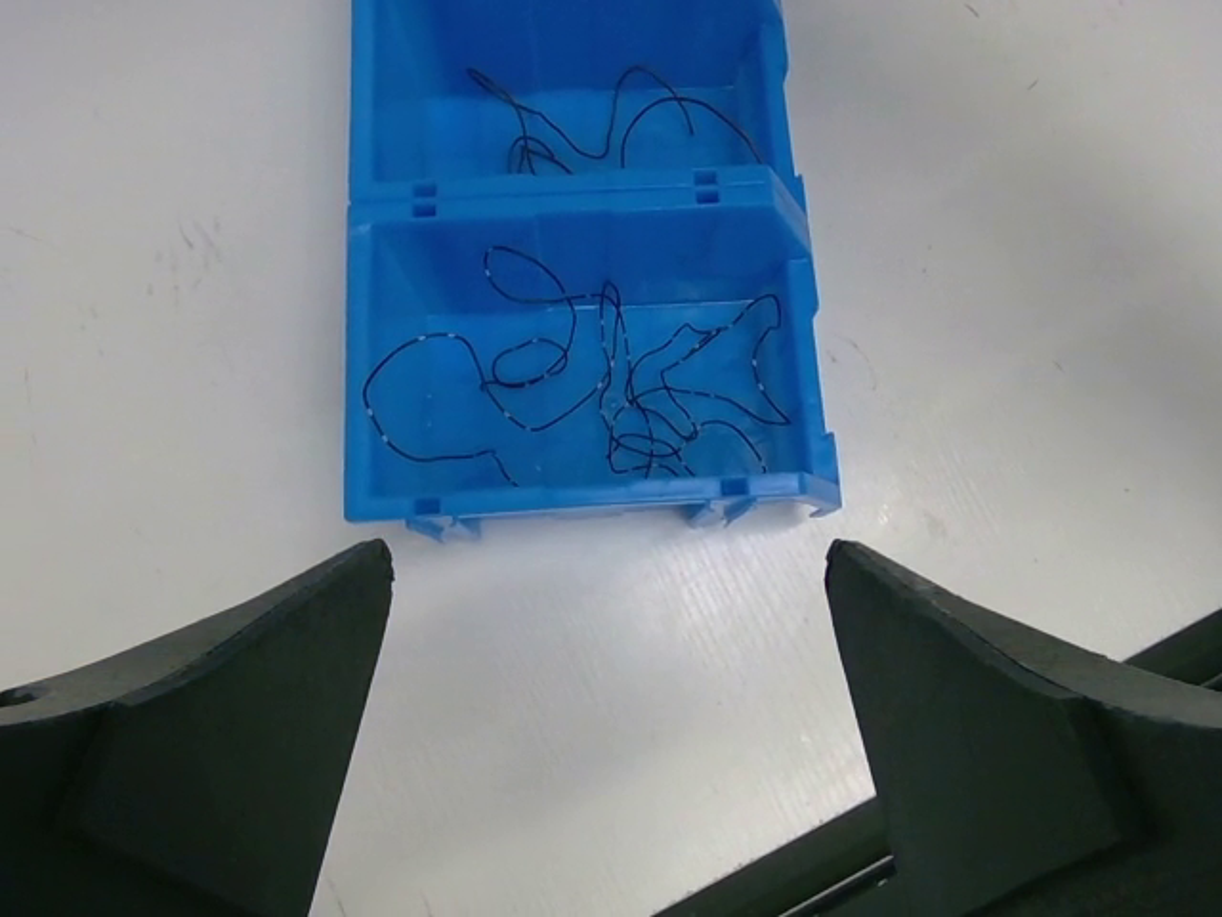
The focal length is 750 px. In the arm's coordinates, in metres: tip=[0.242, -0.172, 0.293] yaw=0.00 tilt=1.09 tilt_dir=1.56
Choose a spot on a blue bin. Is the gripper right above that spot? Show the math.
Blue bin: at (472, 425)
Spot straight below the gripper: (607, 604)
Error right in the picture: about -0.079 m
Error up in the picture: about 0.103 m
Picture right, in the arm's axes = (cos(yaw), sin(yaw)) = (cos(0.00), sin(0.00)) = (1.000, 0.000)
Picture up, in the arm's axes = (-sin(yaw), cos(yaw)) = (0.000, 1.000)
Move = error right * picture right + error up * picture up = -0.079 * (1.000, 0.000) + 0.103 * (0.000, 1.000) = (-0.079, 0.103) m
Target = tip + move = (0.242, -0.172) + (-0.079, 0.103) = (0.163, -0.069) m
Distance to move = sqrt((-0.079)^2 + 0.103^2) = 0.130 m
Lined up (within 0.02 m)? 0.130 >= 0.02, so no
